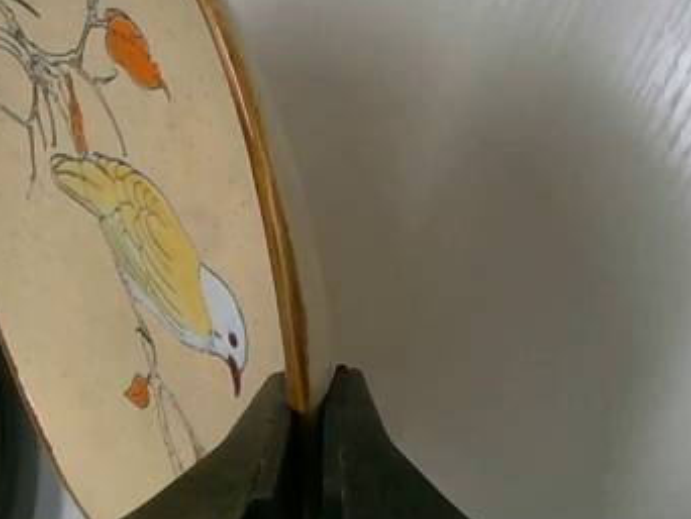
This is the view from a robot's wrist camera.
[INFO] measured depth of the spot at pixel (623, 55): 180 mm
[INFO] the spot at pixel (253, 31) depth (from camera): 253 mm
[INFO] the spot at pixel (411, 388) camera depth: 219 mm
[INFO] camera-to-spot at pixel (378, 142) distance: 222 mm
[INFO] the spot at pixel (85, 255) camera depth: 219 mm
